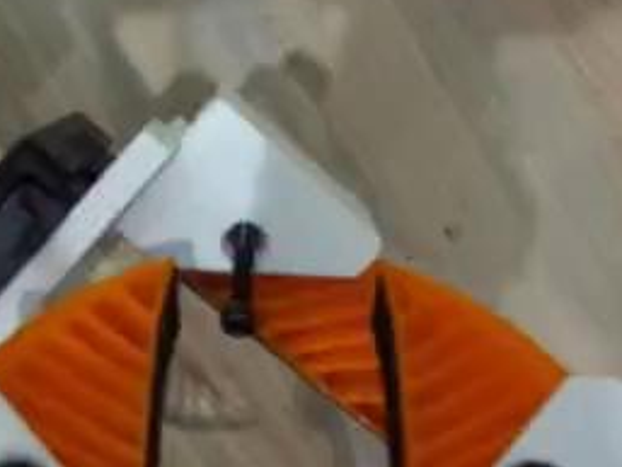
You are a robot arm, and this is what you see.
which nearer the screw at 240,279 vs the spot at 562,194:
The screw at 240,279.
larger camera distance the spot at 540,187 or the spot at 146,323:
The spot at 540,187.
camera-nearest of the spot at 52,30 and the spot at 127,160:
The spot at 127,160.
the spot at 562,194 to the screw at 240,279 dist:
214 millimetres.
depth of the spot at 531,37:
356 millimetres.
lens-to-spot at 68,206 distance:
190 millimetres.
